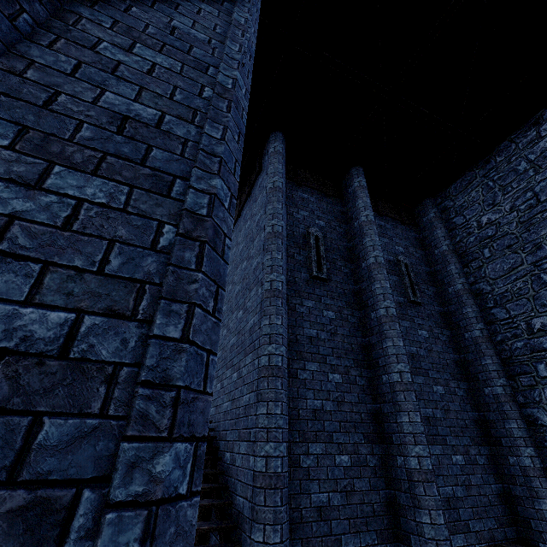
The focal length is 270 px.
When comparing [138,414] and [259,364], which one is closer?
[138,414]

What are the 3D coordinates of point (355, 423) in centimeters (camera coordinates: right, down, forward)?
(172, 313, 570)

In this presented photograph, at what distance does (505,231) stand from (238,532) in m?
9.70

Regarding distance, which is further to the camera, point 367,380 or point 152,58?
point 367,380

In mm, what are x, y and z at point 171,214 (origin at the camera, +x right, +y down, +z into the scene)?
(-571, -328, 1530)

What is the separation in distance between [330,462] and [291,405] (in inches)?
47.9

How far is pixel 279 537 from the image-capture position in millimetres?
3609

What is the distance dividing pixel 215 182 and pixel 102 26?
164cm

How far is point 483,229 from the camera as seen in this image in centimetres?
855

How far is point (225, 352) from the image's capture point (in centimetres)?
748

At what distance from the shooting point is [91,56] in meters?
1.89

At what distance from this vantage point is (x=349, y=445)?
5430 mm

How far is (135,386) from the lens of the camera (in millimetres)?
1078

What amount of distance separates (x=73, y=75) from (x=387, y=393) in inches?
266

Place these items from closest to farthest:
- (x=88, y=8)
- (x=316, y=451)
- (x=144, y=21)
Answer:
(x=88, y=8)
(x=144, y=21)
(x=316, y=451)

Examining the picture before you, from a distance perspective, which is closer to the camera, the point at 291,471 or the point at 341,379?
the point at 291,471

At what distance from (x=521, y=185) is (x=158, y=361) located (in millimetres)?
10500

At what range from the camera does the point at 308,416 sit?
5371 mm

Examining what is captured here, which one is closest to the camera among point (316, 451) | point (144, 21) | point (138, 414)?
point (138, 414)

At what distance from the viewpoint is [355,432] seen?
5.61 metres

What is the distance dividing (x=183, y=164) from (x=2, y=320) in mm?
1218

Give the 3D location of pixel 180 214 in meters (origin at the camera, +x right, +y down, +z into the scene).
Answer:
(-0.53, -0.34, 1.56)

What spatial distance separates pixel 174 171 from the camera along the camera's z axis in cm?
169
